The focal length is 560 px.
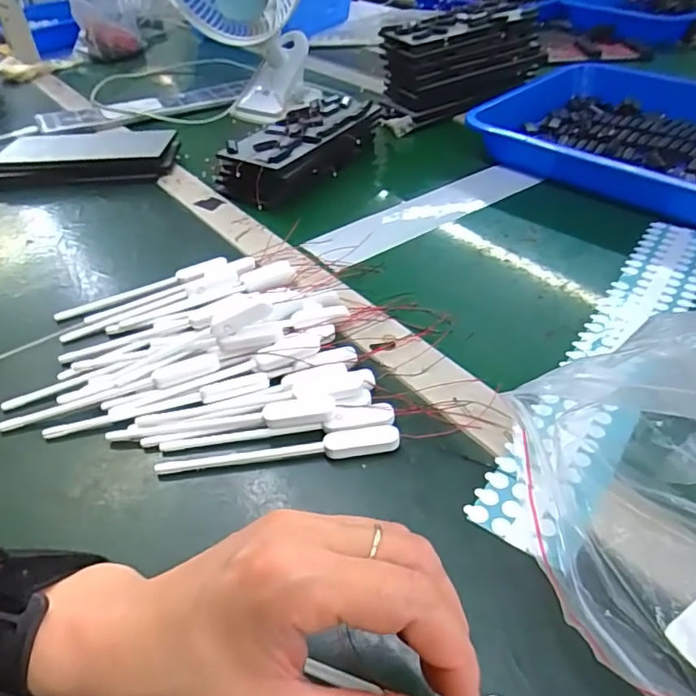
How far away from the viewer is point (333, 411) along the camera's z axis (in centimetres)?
34.2

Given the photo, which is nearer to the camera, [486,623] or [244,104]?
[486,623]

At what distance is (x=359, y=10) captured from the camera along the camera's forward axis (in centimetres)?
112.8

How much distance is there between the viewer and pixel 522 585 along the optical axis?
0.266 metres

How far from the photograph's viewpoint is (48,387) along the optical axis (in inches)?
15.11

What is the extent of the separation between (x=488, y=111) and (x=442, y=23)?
0.157 m

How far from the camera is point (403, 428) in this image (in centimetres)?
35.0

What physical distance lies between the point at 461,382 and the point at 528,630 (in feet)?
0.534

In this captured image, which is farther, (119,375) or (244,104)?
(244,104)

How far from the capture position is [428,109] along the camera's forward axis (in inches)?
28.70

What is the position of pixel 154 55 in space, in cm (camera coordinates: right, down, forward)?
(-43.0, -65.1, 124.1)

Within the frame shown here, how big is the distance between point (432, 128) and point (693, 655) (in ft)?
2.155

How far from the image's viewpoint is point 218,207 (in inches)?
22.96

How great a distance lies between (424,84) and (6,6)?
0.771 metres

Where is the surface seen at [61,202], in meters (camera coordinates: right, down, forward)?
(-0.315, -0.159, 0.612)

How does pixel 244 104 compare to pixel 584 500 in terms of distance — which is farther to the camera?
pixel 244 104

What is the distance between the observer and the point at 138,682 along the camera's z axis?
0.174m

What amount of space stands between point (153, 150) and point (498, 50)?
45.2 centimetres

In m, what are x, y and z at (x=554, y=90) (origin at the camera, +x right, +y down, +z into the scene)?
(0.266, -0.331, 0.716)

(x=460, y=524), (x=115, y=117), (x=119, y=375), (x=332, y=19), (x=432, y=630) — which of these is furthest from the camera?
(x=332, y=19)

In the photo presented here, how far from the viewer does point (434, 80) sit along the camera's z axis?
70.1cm

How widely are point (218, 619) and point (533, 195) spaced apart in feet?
1.795

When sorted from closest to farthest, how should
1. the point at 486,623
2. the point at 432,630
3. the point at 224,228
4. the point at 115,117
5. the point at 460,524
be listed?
the point at 432,630, the point at 486,623, the point at 460,524, the point at 224,228, the point at 115,117
